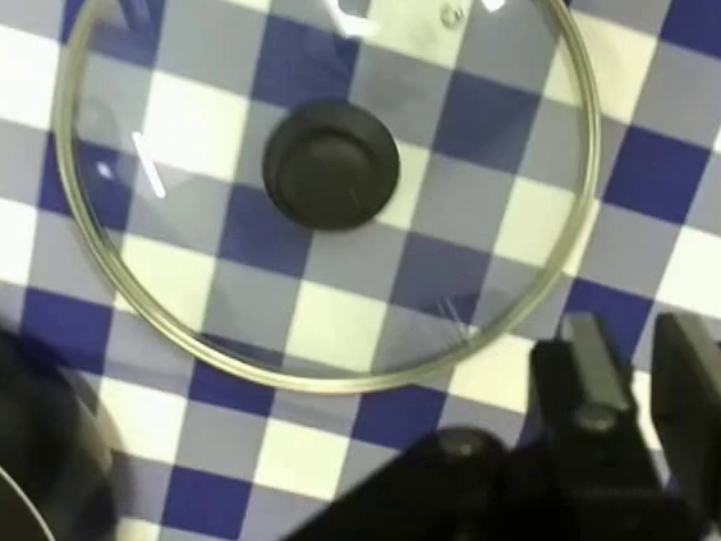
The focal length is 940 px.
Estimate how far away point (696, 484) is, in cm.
13.6
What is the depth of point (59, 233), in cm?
45.7
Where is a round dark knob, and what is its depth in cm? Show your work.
Pixel: (330, 150)
Opposite edges: (262, 165), (398, 165)
Size in the image = 398 - 262 = 136 px
True size ~ 5.7 cm
Depth = focal length * true size / size in the image = 940 * 5.7 / 136 = 39.4 cm
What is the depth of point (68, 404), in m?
0.462
